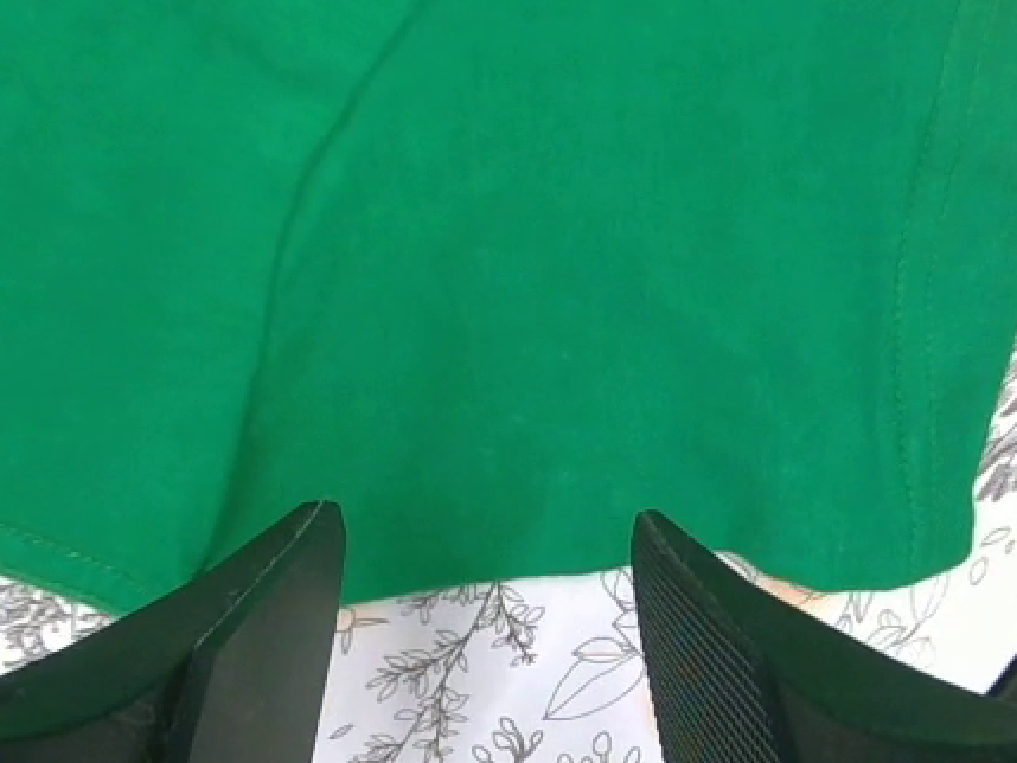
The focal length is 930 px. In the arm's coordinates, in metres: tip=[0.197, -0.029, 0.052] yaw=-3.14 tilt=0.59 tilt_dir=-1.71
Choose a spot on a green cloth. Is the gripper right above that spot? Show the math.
Green cloth: pixel (503, 193)
Where the gripper would land: (464, 449)
Gap right in the picture: about 0.008 m
Gap up in the picture: about 0.050 m
Picture right, in the arm's axes = (cos(yaw), sin(yaw)) = (cos(-3.14), sin(-3.14)) = (-1.000, -0.002)
Picture up, in the arm's axes = (-sin(yaw), cos(yaw)) = (0.002, -1.000)
Move = gap right * picture right + gap up * picture up = 0.008 * (-1.000, -0.002) + 0.050 * (0.002, -1.000) = (-0.008, -0.050) m
Goal = tip + move = (0.197, -0.029) + (-0.008, -0.050) = (0.189, -0.079) m
Length of the move = sqrt((-0.008)^2 + (-0.050)^2) = 0.051 m
Lined up (within 0.02 m)? 0.051 >= 0.02, so no
